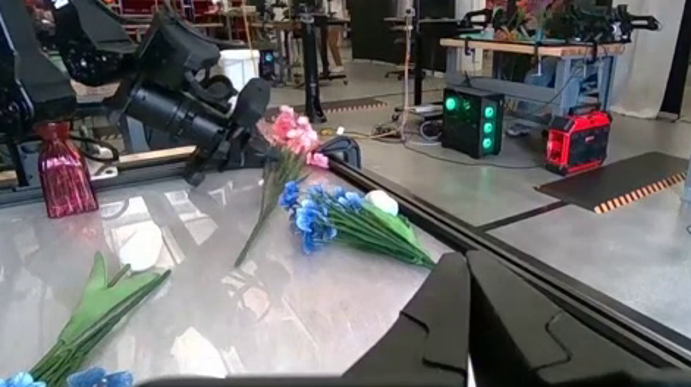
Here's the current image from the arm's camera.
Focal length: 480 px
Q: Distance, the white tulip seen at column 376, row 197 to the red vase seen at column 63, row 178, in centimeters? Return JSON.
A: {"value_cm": 38.8}
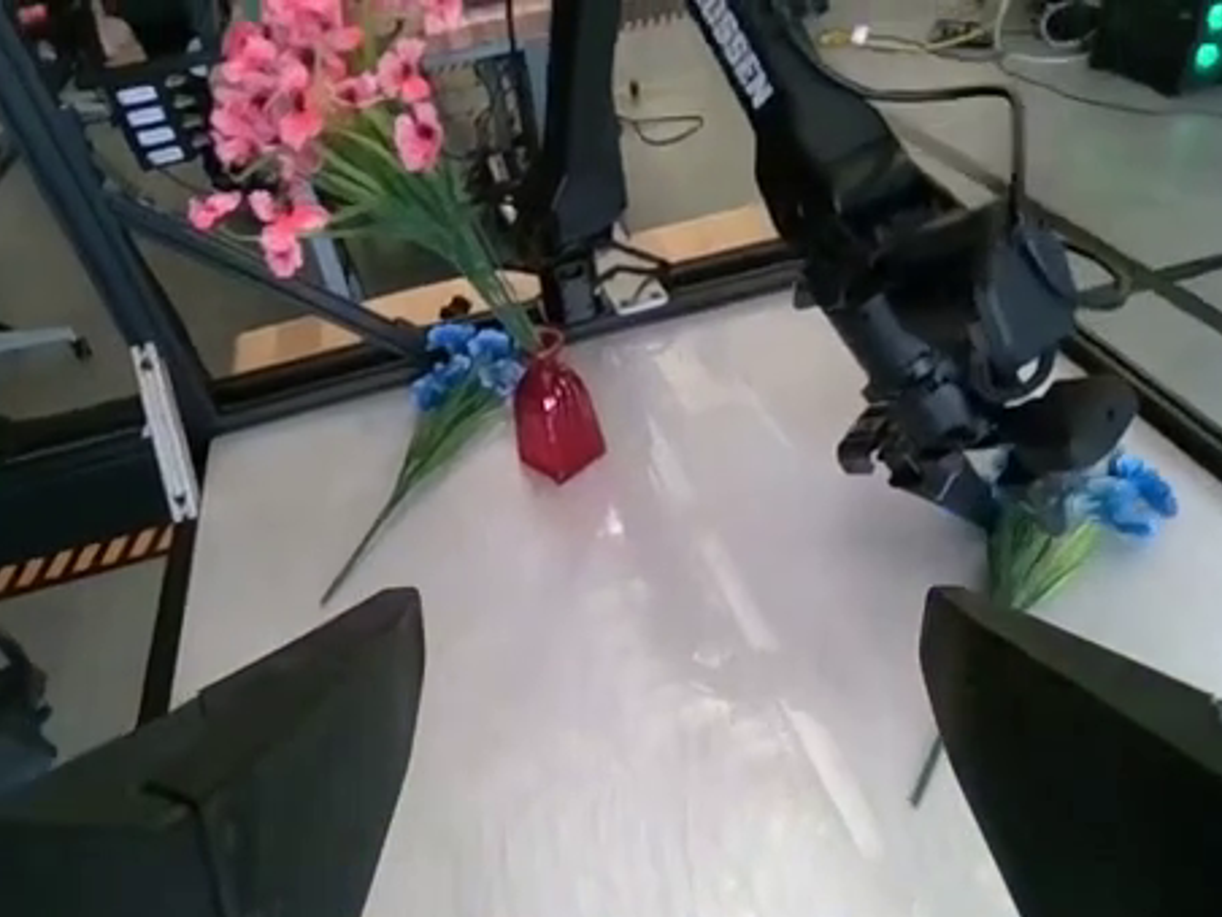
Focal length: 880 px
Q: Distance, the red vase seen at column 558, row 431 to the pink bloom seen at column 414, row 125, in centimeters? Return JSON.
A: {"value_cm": 25.6}
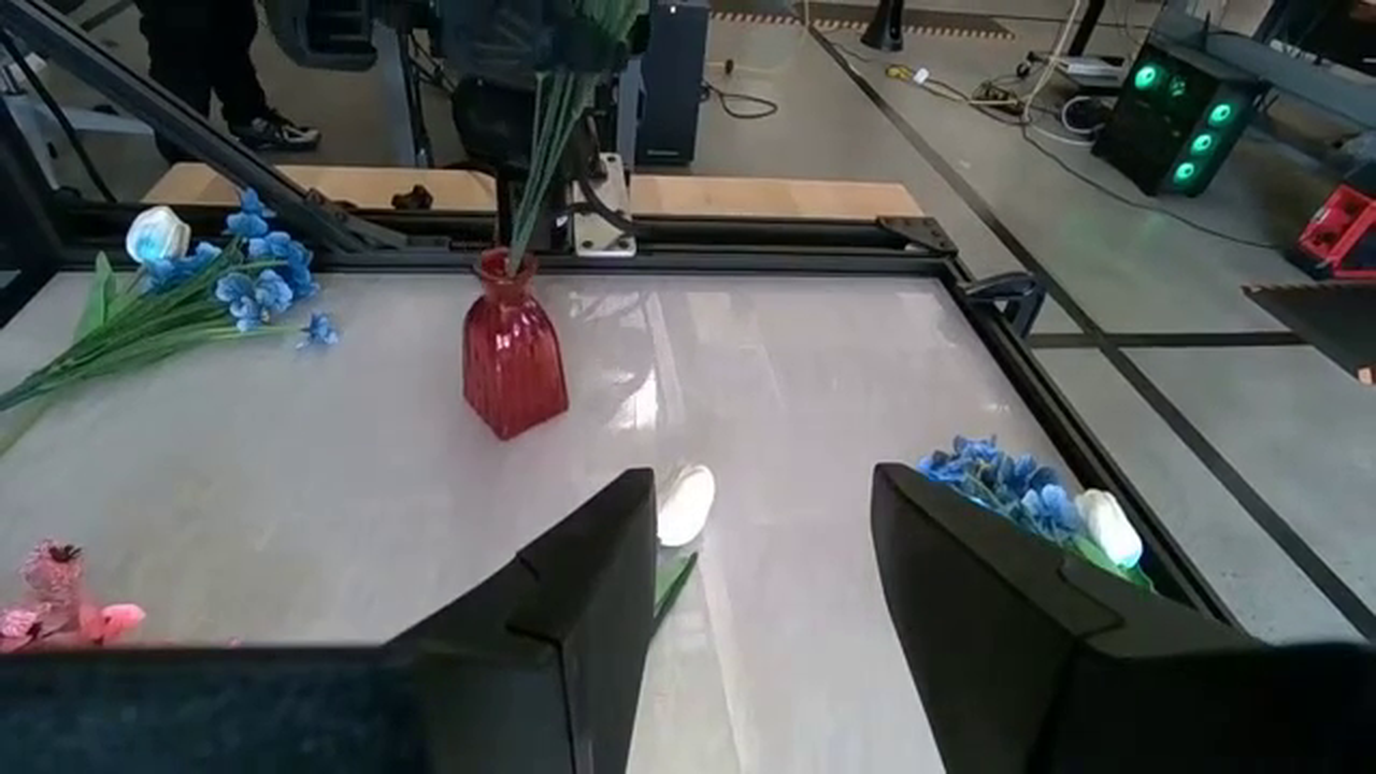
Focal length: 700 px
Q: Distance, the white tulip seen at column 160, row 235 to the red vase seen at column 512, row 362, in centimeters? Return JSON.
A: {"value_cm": 30.1}
